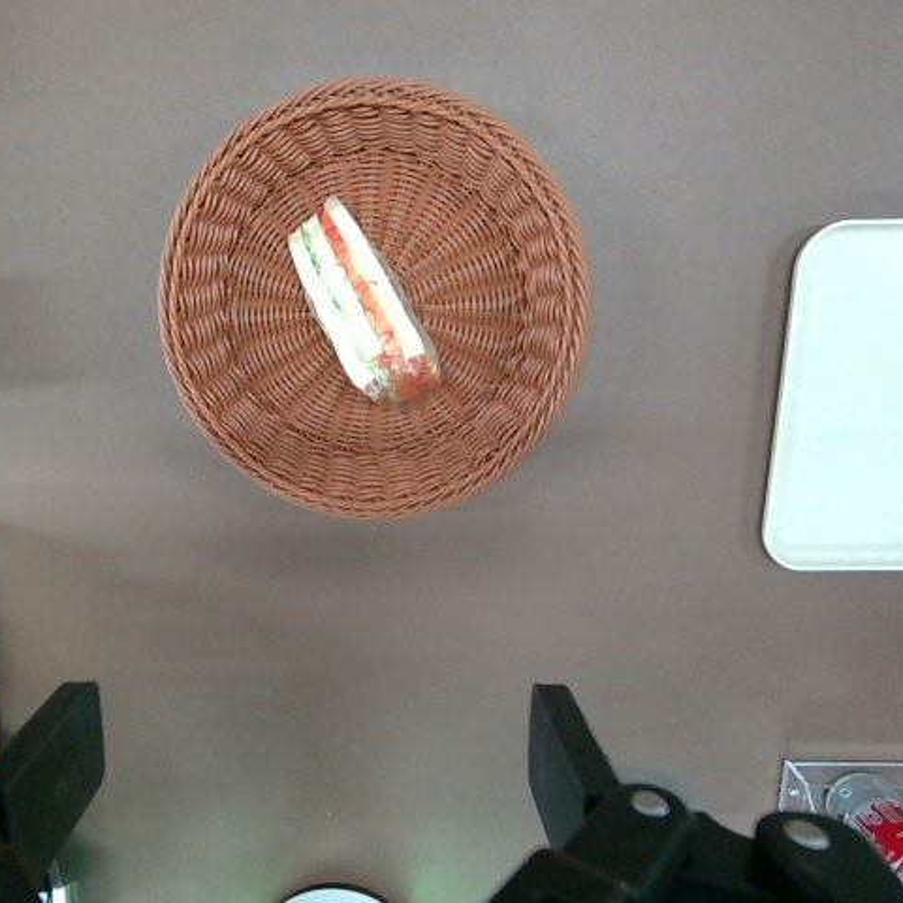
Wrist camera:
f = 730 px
Question: Can you confirm the basket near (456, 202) lies to the right of the end effector? Yes or no?
Answer: yes

Question: Along the approach direction, how far must the gripper still advance to reach the basket (mm)?
Answer: ~381 mm

